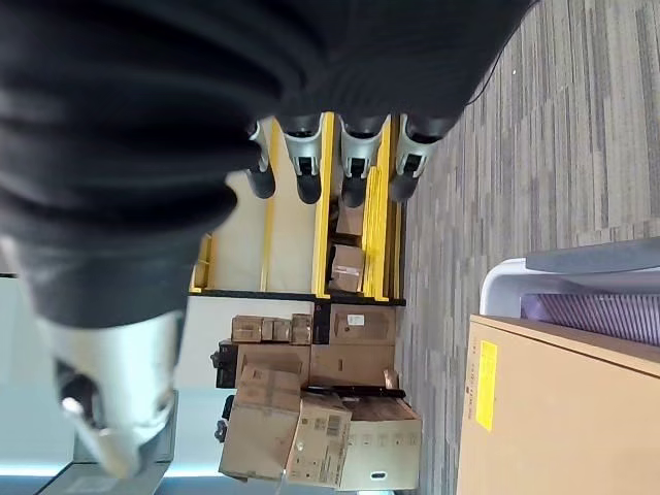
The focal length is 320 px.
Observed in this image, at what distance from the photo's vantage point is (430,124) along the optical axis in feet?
0.34

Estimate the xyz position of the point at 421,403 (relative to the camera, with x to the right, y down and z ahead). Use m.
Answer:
(0.555, 0.740, 1.700)

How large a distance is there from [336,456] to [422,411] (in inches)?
19.75

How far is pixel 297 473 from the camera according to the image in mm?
1500

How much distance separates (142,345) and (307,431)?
1.62 metres

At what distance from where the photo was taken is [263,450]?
158.2cm

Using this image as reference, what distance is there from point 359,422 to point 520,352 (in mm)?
1347

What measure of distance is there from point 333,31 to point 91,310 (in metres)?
0.08

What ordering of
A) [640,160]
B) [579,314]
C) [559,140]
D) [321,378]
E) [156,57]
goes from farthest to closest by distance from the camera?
[321,378] > [559,140] > [640,160] > [579,314] > [156,57]

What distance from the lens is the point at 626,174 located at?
752 millimetres

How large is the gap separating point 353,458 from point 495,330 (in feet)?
4.55

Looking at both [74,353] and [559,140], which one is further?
[559,140]

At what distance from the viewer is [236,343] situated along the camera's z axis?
201.9 cm

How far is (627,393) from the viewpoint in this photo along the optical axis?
24.6 centimetres

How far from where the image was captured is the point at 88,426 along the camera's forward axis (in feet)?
0.36

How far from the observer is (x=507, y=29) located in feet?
0.23

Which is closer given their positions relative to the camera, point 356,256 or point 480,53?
point 480,53

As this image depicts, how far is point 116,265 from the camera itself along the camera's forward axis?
6.7cm

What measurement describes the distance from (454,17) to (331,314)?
1986mm

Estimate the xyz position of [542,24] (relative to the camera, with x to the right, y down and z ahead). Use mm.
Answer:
(734, -768, 1038)

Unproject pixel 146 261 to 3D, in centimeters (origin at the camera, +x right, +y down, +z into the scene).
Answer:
(-3.6, 0.0, 7.0)

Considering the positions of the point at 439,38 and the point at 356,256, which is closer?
the point at 439,38

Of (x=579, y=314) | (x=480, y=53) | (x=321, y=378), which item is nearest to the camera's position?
(x=480, y=53)
